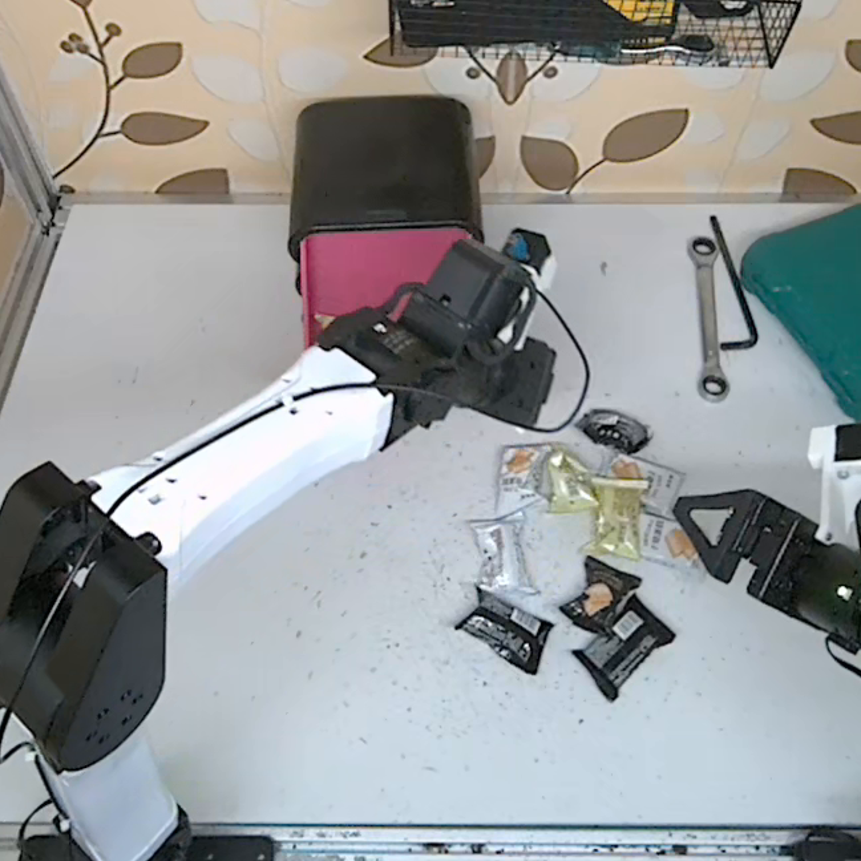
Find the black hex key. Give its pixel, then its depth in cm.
(714, 221), 120.6 cm
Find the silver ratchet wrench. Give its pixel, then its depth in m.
(704, 249), 1.171 m
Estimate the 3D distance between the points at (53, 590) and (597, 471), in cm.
59.5
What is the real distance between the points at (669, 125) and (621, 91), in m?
0.081
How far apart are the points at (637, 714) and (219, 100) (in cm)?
79.0
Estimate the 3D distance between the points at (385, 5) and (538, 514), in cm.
49.9
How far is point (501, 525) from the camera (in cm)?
93.6
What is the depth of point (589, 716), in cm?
84.2
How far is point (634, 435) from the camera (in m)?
0.984
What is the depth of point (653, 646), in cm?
86.1
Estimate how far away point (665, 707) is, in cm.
84.8
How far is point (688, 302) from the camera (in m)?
1.135
